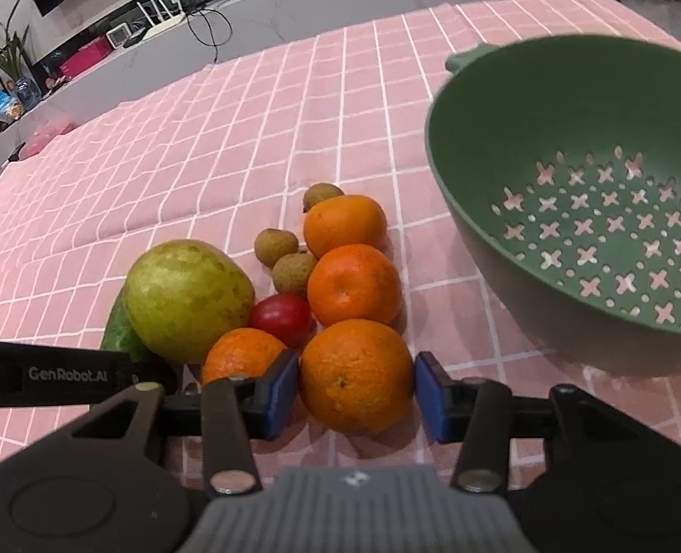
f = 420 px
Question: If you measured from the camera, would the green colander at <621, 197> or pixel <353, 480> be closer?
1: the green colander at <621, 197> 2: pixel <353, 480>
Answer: 2

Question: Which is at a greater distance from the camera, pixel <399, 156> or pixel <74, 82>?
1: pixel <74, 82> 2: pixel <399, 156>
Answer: 1

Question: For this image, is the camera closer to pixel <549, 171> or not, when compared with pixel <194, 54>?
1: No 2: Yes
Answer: 2

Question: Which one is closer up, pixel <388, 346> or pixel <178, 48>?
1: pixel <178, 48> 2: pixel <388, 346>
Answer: 2

